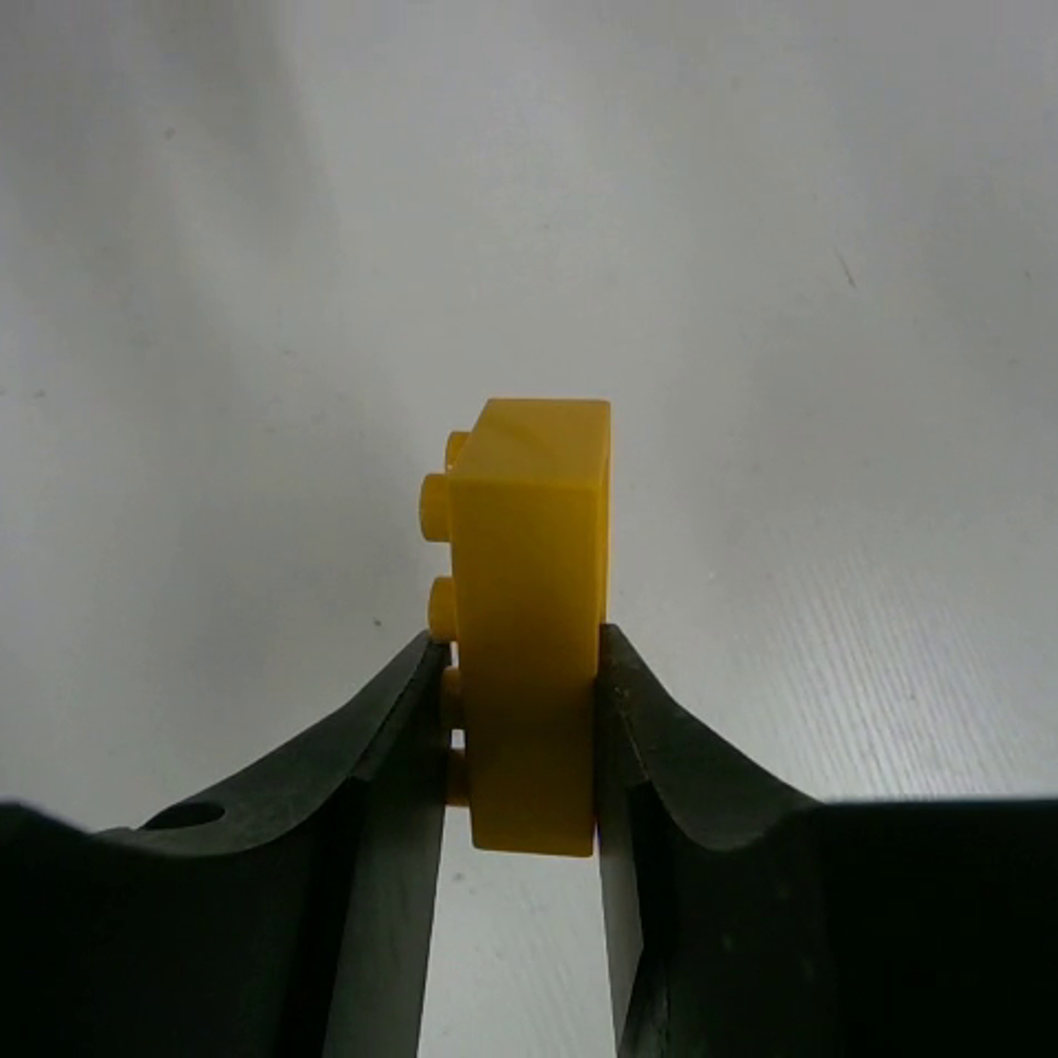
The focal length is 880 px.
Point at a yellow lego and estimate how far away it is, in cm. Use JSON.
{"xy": [516, 501], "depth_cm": 10.7}
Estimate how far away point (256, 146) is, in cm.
34.1
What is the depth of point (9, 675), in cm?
32.0
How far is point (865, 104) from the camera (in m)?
0.326
